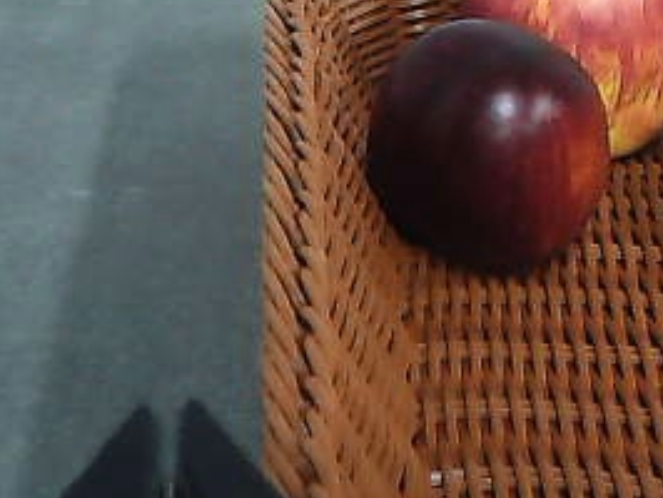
Input: Is point (x=51, y=412) less than 0.2m away from where the picture was taken?
Output: no
Input: Where along the depth axis is point (x=639, y=110), counting from the camera?
Output: I'd estimate 0.345m.
Input: Please identify which of point (x=385, y=305) and point (x=355, y=11) is nearest the camera.
Output: Point (x=385, y=305), it seems.
Input: Range to point (x=589, y=150)?
Output: Point (x=589, y=150) sits about 0.303m away.
Input: Which is further into the scene, point (x=517, y=217) or point (x=36, y=148)?
Output: Point (x=36, y=148) is further away.
